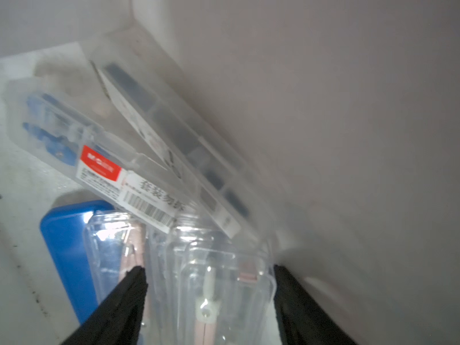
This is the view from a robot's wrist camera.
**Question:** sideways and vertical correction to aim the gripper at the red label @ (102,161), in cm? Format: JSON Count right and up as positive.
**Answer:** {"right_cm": -5.4, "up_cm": 4.8}

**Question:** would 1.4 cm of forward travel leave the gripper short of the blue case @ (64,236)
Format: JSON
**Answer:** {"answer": true}

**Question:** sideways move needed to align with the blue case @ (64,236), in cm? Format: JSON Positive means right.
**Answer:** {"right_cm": -9.3}

